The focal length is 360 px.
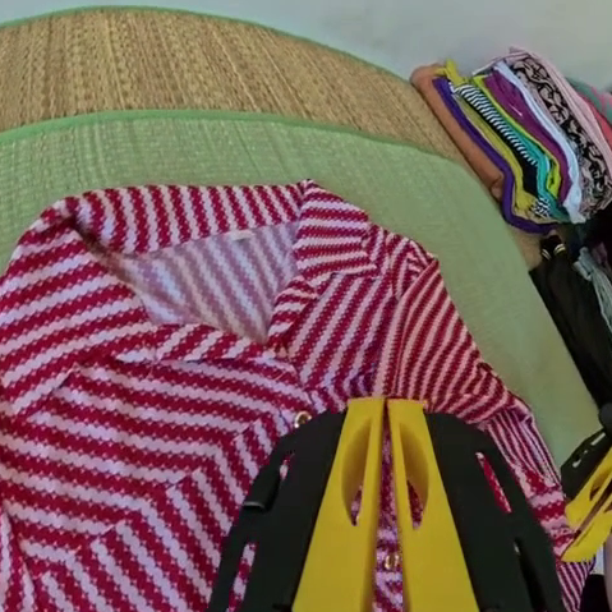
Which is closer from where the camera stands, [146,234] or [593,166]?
[146,234]

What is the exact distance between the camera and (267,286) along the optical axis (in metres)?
0.287

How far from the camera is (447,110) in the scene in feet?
2.277

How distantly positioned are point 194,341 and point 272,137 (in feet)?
0.840

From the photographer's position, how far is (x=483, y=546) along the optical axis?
0.186ft

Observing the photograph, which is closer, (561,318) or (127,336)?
(127,336)

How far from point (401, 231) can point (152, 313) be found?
30.2cm

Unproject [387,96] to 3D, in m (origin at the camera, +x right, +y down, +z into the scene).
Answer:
(0.127, -0.399, 0.626)

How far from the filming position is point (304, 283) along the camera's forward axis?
0.300 meters

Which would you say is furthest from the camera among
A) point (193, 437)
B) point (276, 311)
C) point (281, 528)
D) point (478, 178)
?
point (478, 178)

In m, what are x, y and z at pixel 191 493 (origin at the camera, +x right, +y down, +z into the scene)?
(-0.072, 0.102, 0.187)

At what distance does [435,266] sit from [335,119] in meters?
0.246

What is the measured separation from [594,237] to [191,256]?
1.058 meters

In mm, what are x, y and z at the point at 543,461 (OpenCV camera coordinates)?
(297, 183, 353)

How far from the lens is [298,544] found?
6.6 cm

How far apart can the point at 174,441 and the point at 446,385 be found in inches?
9.95

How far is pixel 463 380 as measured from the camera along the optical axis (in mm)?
341

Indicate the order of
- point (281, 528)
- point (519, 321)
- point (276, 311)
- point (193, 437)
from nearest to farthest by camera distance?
point (281, 528) → point (193, 437) → point (276, 311) → point (519, 321)

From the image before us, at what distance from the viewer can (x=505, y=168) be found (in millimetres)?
641

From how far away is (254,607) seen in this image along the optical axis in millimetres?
53

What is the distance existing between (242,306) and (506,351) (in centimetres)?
35.7

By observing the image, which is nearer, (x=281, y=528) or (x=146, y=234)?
(x=281, y=528)

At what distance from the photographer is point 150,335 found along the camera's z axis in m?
0.220
